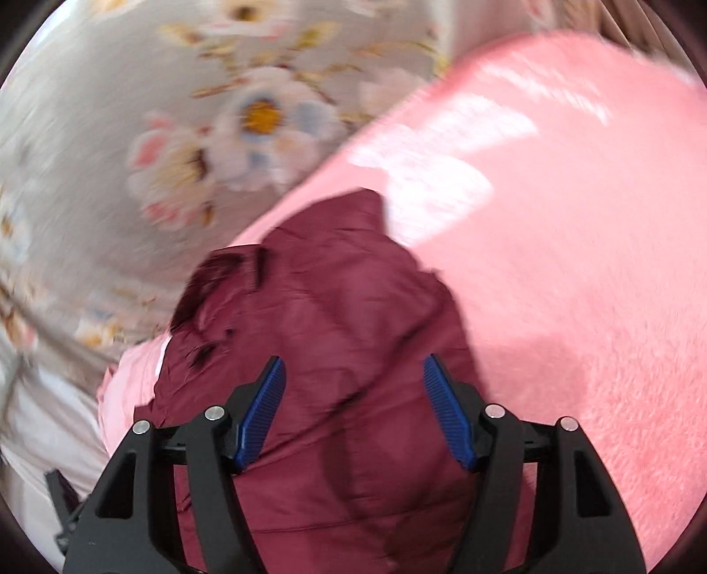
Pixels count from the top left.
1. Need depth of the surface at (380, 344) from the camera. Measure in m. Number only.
0.170
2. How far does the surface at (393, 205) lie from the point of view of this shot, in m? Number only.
0.269
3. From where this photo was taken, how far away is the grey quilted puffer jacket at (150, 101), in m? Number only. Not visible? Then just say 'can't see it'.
can't see it
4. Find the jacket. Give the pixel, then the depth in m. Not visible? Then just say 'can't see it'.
(336, 318), 0.205 m
